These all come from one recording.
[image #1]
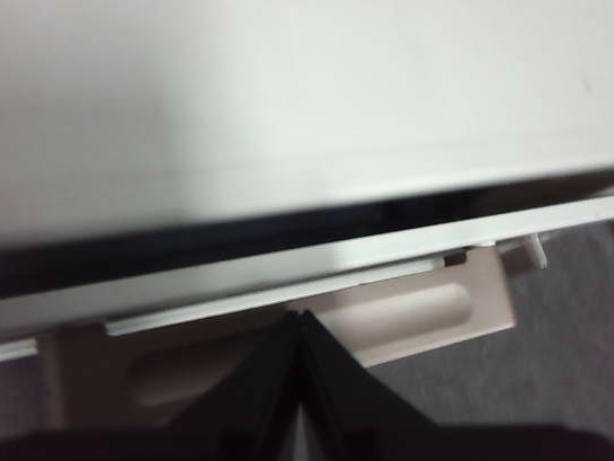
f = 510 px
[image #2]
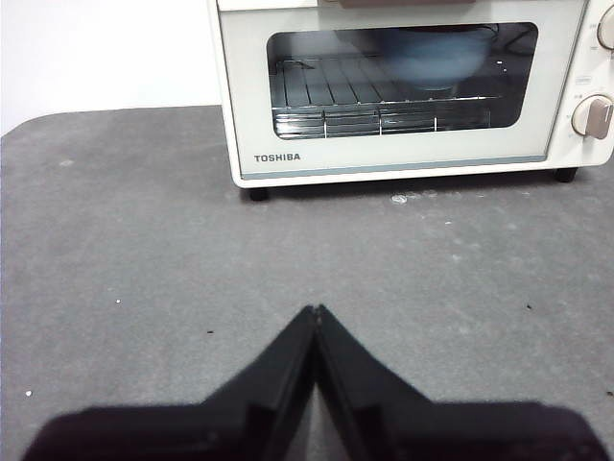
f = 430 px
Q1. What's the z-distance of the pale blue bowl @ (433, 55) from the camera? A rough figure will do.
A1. 36cm

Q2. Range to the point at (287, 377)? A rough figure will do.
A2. 9cm

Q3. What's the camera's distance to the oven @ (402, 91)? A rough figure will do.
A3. 38cm

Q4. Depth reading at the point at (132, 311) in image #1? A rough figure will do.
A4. 11cm

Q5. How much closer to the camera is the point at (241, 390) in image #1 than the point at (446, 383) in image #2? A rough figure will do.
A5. 16cm

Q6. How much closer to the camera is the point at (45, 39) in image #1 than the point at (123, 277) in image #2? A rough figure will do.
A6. 21cm

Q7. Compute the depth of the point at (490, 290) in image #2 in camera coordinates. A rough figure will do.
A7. 32cm

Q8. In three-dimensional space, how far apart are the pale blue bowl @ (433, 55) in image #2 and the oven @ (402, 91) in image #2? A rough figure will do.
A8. 4cm

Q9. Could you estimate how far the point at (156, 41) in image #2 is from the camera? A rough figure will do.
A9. 64cm

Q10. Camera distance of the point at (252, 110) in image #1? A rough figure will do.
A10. 13cm

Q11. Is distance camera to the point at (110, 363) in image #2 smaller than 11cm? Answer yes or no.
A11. No

